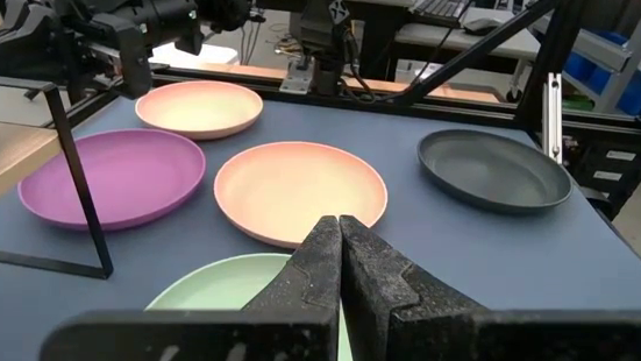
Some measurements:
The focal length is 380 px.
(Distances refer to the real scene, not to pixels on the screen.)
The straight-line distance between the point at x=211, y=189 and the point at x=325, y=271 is 397 mm.
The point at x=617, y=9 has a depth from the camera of 2142 mm.
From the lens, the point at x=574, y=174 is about 710 mm away.
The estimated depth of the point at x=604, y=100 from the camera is 2066 mm.
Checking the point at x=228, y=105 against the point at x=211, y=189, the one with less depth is the point at x=211, y=189.
